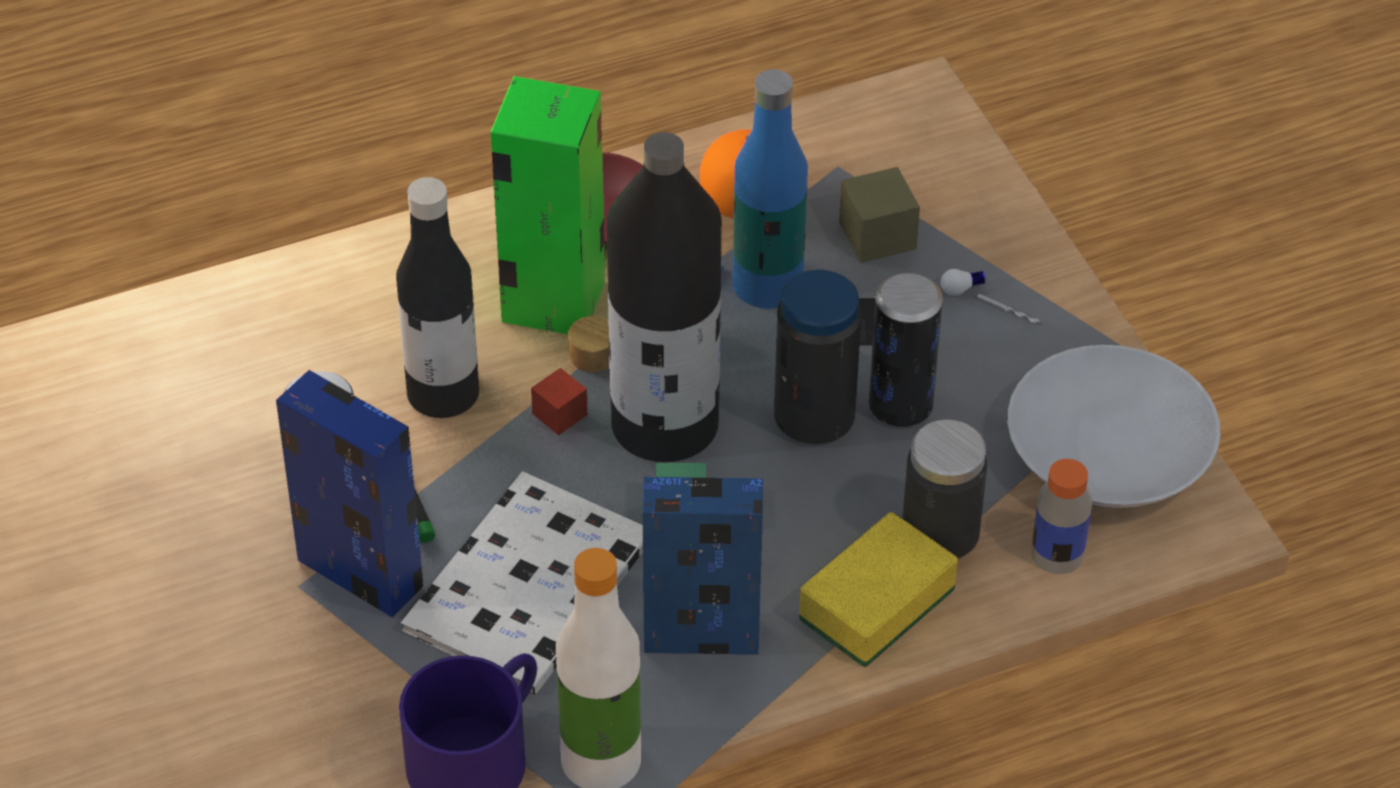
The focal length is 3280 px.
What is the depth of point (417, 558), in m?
2.525
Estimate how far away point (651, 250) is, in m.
2.468
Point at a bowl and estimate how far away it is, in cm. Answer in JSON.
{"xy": [1116, 422], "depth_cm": 266.9}
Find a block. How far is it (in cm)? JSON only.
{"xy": [559, 401], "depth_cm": 264.3}
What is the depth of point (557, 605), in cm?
253.2
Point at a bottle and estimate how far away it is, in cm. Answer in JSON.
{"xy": [769, 197], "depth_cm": 265.9}
